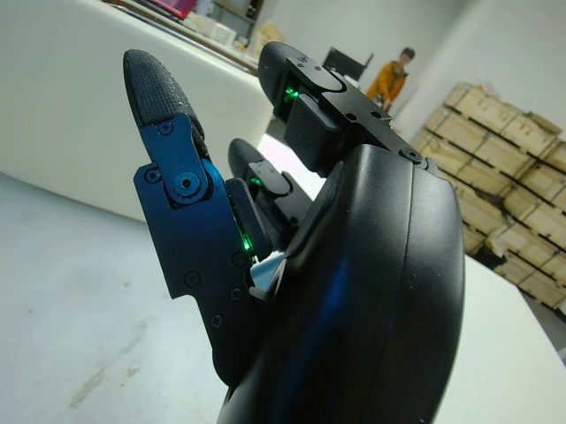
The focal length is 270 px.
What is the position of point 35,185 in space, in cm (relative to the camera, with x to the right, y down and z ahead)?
(-22.4, -2.1, 24.6)

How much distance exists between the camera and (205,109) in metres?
0.21

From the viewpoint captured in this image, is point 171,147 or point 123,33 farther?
point 123,33

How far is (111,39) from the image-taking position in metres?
0.18

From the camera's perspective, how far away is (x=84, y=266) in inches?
8.32

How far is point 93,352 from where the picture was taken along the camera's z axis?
0.17 metres

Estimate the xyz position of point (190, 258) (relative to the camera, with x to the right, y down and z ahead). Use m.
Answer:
(-0.022, 0.013, 0.070)

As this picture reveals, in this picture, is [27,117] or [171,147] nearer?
[171,147]

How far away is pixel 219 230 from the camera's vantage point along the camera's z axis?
7.1cm

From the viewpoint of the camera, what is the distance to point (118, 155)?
9.22 inches

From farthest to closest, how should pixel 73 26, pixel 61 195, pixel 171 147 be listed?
pixel 61 195 → pixel 73 26 → pixel 171 147

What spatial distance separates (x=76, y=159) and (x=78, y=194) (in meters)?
0.04

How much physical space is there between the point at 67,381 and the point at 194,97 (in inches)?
8.10

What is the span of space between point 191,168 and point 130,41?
174 millimetres

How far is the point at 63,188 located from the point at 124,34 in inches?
6.00

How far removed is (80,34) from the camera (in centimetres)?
18.1

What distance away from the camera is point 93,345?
0.17 metres
